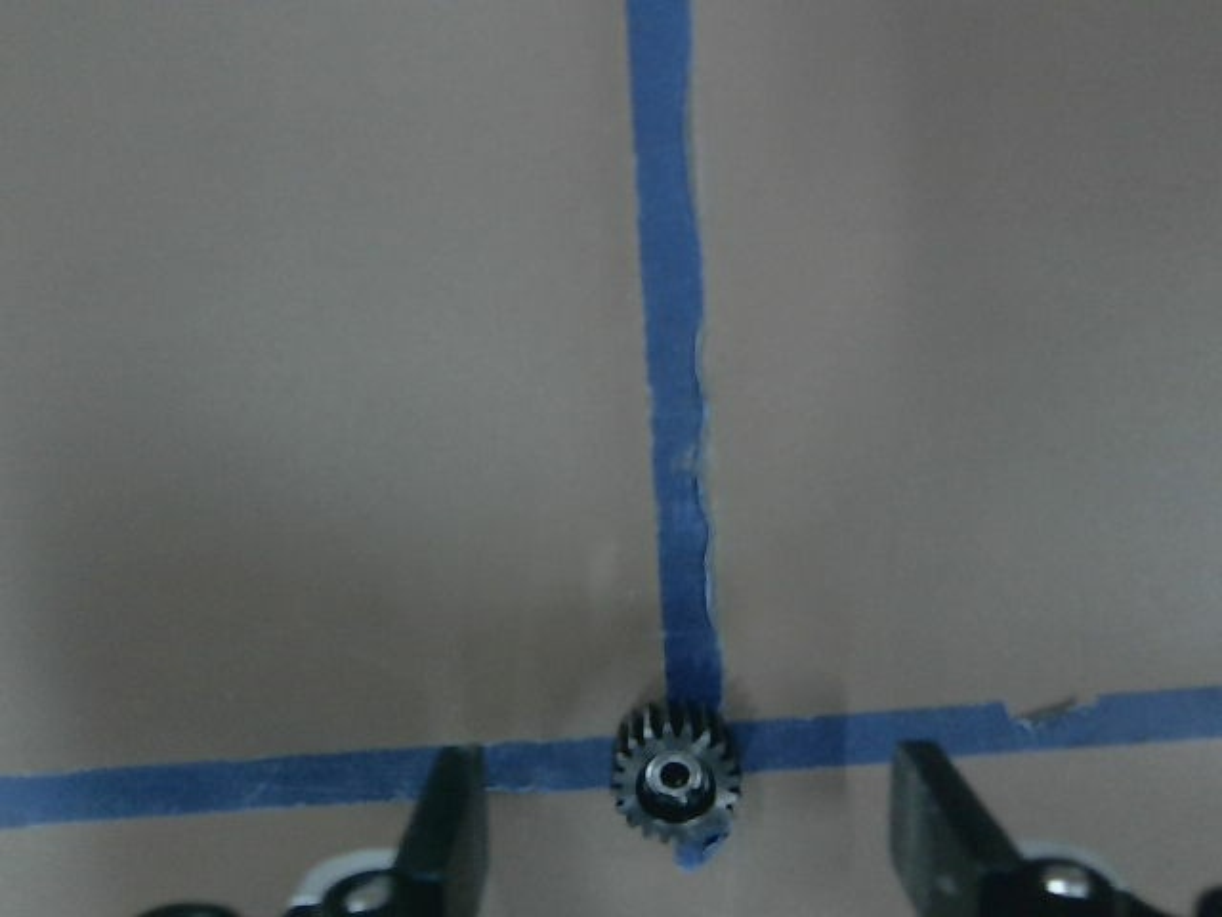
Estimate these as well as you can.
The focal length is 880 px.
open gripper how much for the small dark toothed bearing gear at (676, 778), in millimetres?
about 22mm
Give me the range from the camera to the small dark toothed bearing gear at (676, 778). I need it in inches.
about 6.0in
